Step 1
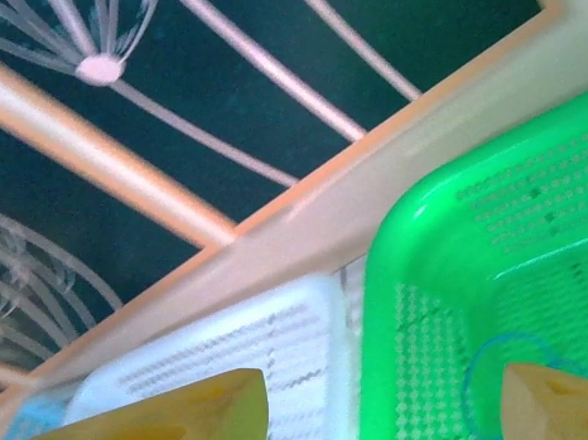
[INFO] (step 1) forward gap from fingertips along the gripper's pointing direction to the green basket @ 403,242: 0.226 meters
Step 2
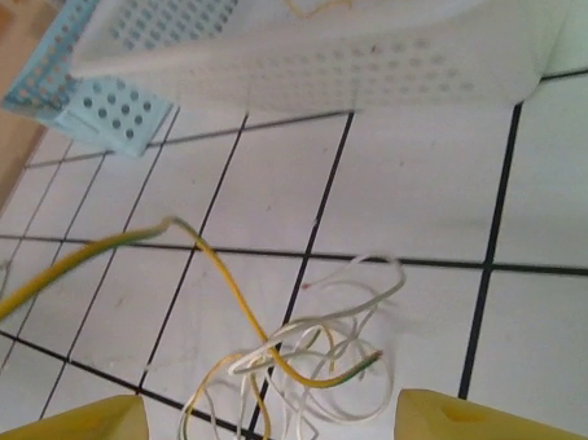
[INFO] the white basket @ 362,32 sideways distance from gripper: Right by 0.035 meters
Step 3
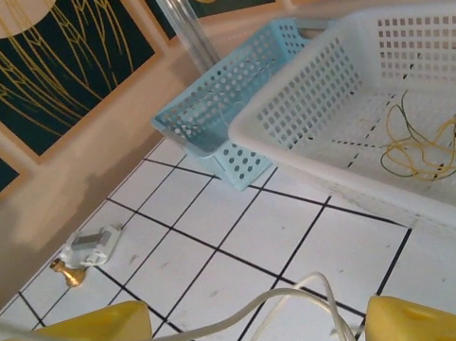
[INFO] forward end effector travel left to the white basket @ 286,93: 0.395 meters
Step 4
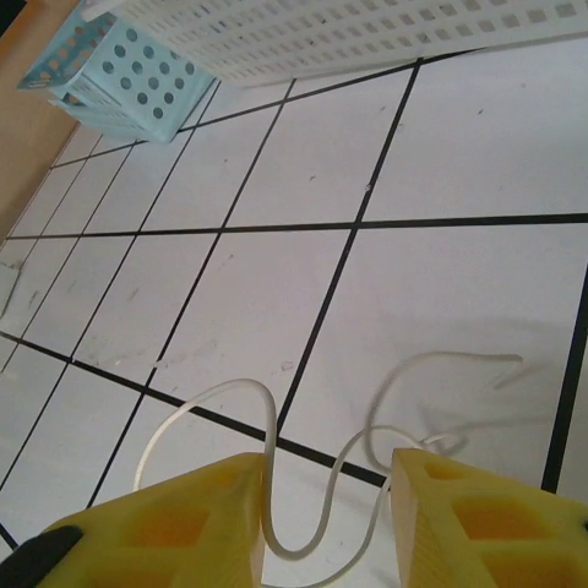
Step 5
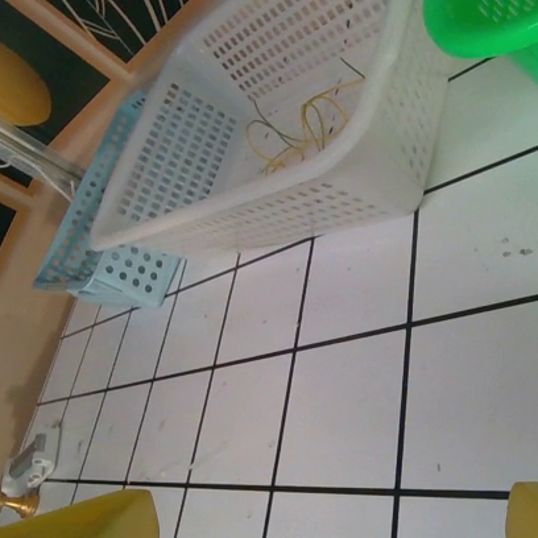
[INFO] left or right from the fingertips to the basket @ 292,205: Left
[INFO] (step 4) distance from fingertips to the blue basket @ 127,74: 0.359 meters
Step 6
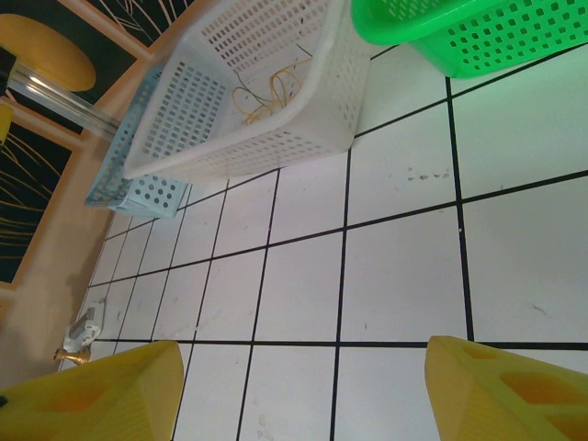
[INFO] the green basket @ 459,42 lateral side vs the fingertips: Right
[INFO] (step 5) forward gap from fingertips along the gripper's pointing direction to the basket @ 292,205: 0.273 meters
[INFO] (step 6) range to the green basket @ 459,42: 0.245 meters
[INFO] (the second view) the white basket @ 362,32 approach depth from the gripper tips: 0.127 meters
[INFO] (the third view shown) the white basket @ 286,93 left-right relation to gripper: Right
